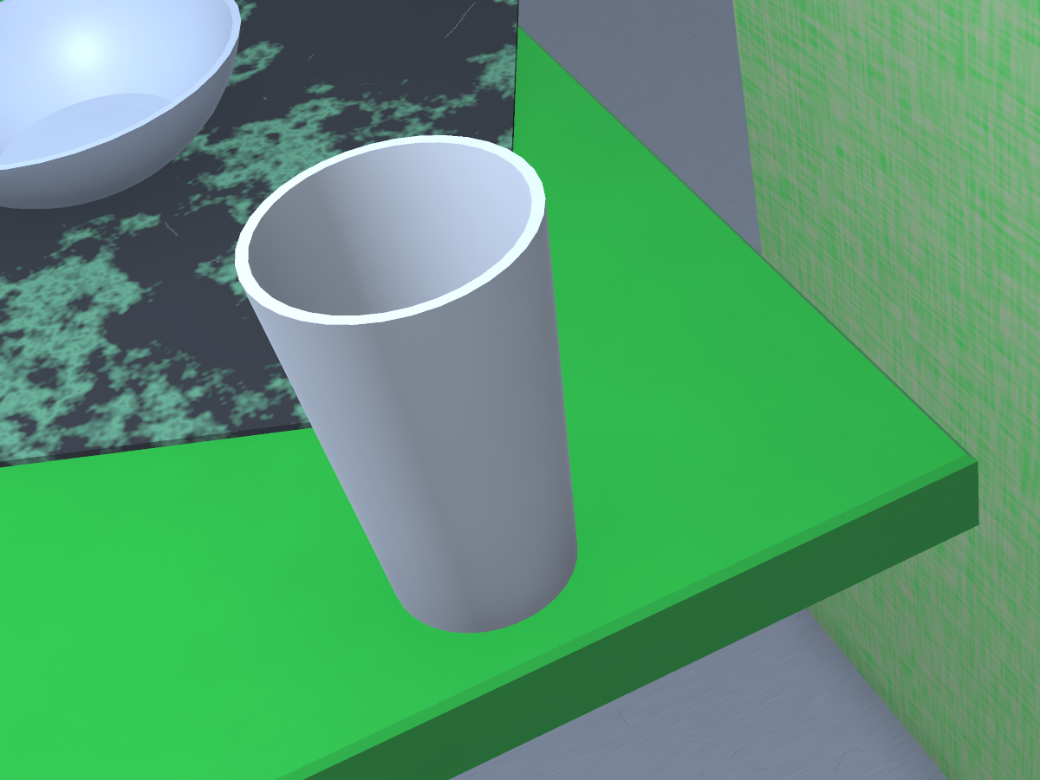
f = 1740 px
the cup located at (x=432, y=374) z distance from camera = 37 centimetres.
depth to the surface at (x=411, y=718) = 42 centimetres.
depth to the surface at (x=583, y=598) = 44 centimetres.
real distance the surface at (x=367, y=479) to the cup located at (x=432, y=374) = 4 centimetres.
